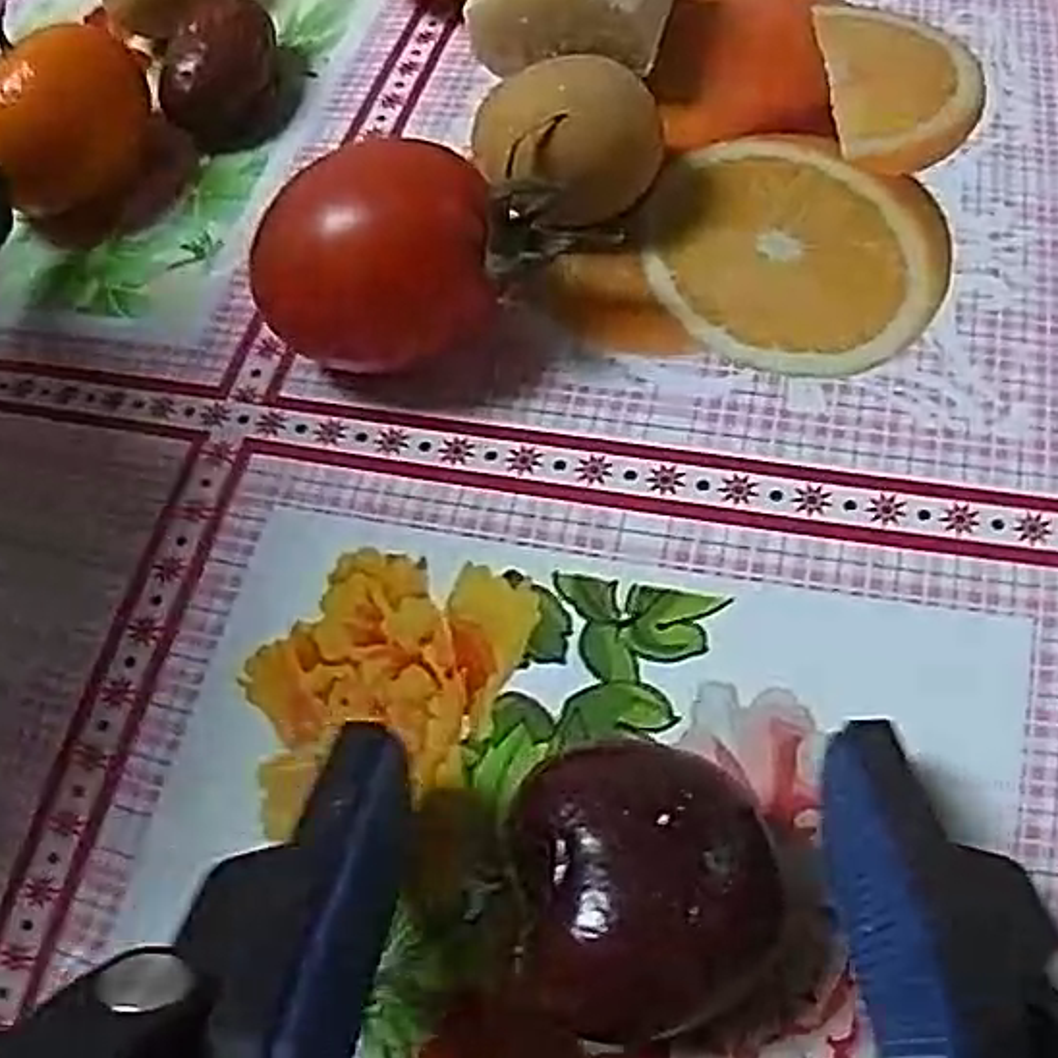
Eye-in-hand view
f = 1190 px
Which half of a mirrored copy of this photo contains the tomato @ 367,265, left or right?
right
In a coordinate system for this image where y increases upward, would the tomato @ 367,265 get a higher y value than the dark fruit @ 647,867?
yes
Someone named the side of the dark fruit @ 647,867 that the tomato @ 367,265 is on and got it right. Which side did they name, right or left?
left
